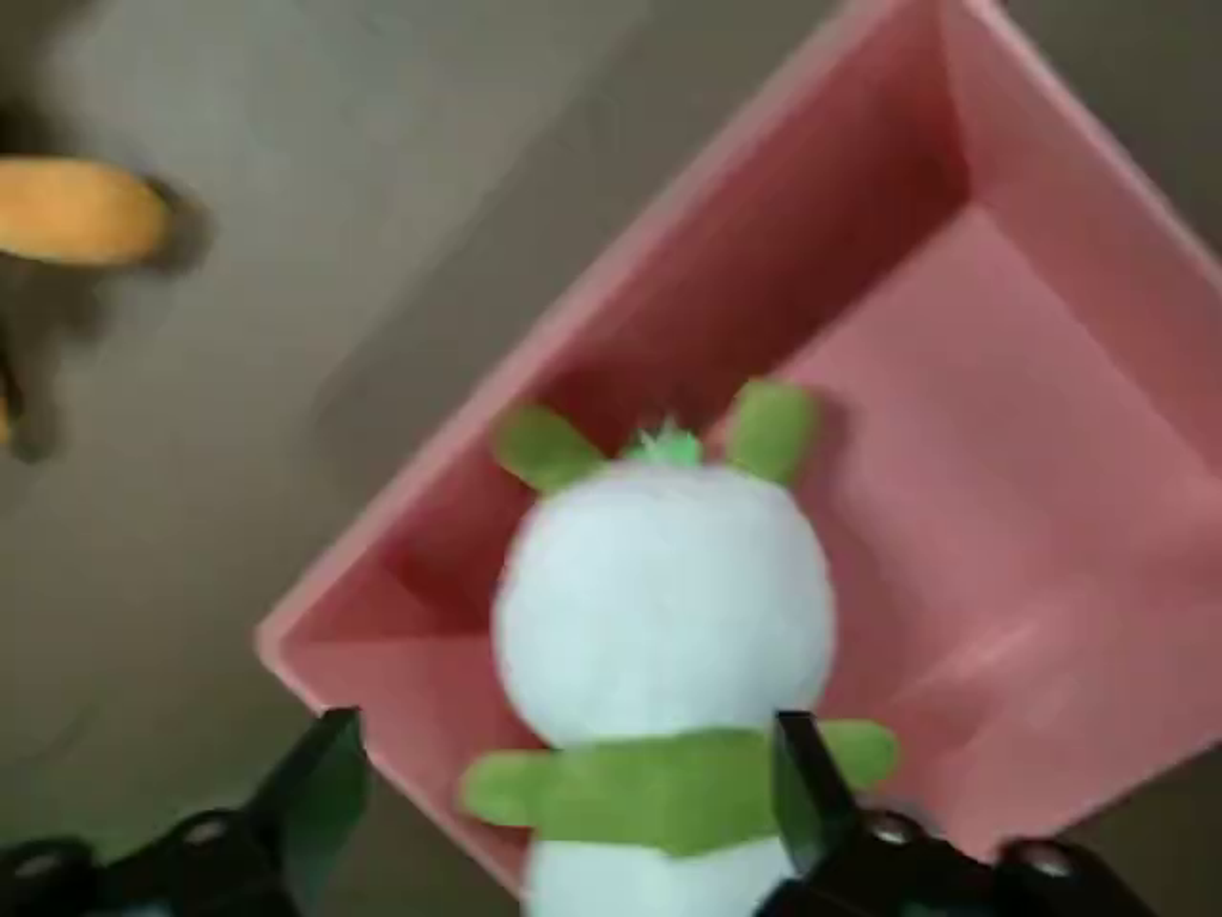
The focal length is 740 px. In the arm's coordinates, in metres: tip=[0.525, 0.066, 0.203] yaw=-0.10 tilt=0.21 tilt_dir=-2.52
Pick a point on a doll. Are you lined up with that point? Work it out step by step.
Doll: at (661, 612)
Going straight down, the gripper lands at: (632, 558)
Error right in the picture ≈ 0.010 m
Error up in the picture ≈ -0.015 m
Picture right, in the arm's axes = (cos(yaw), sin(yaw)) = (cos(-0.10), sin(-0.10)) = (0.995, -0.100)
Picture up, in the arm's axes = (-sin(yaw), cos(yaw)) = (0.100, 0.995)
Move = error right * picture right + error up * picture up = 0.010 * (0.995, -0.100) + (-0.015) * (0.100, 0.995) = (0.008, -0.016) m
New position = tip + move = (0.525, 0.066) + (0.008, -0.016) = (0.533, 0.050) m
Length of the move = sqrt(0.008^2 + (-0.016)^2) = 0.018 m
Lined up (within 0.02 m)? 0.018 < 0.02, so yes
